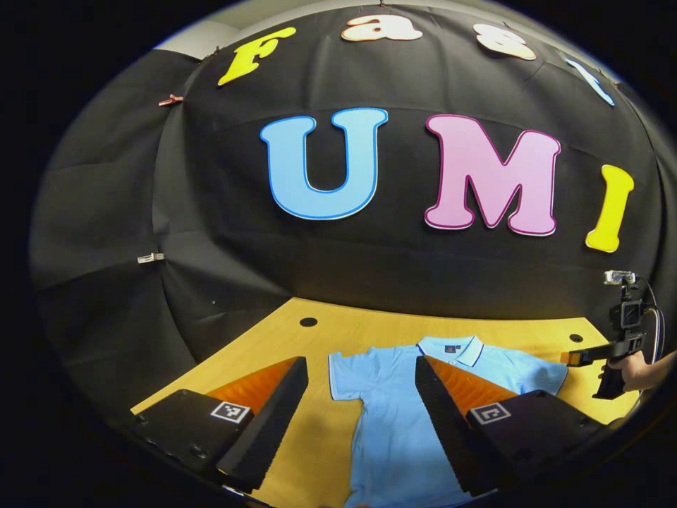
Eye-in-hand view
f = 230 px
How far is the light blue polo shirt @ (392, 417) from me, looking through this camera? -> 28.4 centimetres
What distance separates the surface at (278, 104) from the camera? -> 47.7 centimetres
Guess how far the surface at (264, 286) is from the lens. -> 74.6 centimetres
